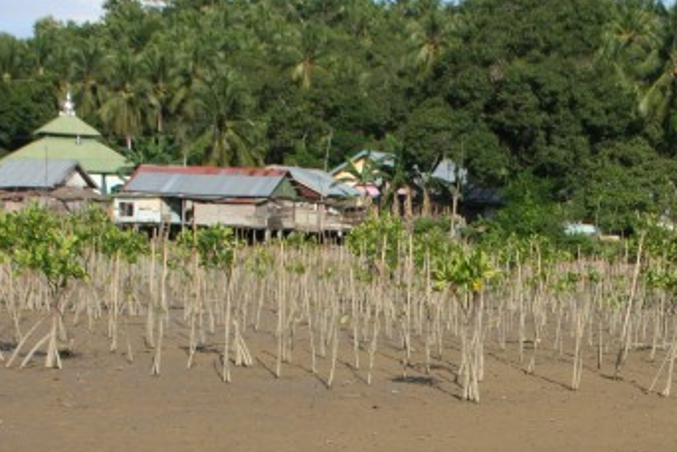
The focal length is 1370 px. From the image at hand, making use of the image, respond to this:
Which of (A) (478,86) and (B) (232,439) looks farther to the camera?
(A) (478,86)

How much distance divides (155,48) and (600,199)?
2886 cm

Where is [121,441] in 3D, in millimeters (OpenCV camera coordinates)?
(-1860, 1848, 11832)

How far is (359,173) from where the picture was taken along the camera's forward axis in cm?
5018

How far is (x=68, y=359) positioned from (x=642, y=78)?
36341 millimetres

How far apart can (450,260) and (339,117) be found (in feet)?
146

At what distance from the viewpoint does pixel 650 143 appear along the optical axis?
48985mm

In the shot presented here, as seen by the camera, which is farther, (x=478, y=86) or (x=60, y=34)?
(x=60, y=34)

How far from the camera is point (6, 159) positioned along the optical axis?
180 feet

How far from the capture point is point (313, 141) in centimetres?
5991

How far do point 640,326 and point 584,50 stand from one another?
26953mm

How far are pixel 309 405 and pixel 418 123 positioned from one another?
3339cm

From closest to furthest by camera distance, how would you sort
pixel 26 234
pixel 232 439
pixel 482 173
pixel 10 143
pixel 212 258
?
pixel 232 439, pixel 26 234, pixel 212 258, pixel 482 173, pixel 10 143

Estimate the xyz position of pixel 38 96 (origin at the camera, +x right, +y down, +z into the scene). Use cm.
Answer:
(-1364, -588, 6387)

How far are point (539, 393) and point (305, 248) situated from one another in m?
16.4

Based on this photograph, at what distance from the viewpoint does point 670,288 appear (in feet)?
64.2

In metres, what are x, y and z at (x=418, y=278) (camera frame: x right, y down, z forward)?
(1.35, 0.88, 22.95)

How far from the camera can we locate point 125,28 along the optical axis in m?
75.1

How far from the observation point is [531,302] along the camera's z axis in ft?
81.2

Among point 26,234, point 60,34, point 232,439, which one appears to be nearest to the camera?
point 232,439

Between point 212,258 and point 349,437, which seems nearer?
point 349,437

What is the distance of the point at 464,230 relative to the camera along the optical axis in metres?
42.7

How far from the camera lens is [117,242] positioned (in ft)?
81.3
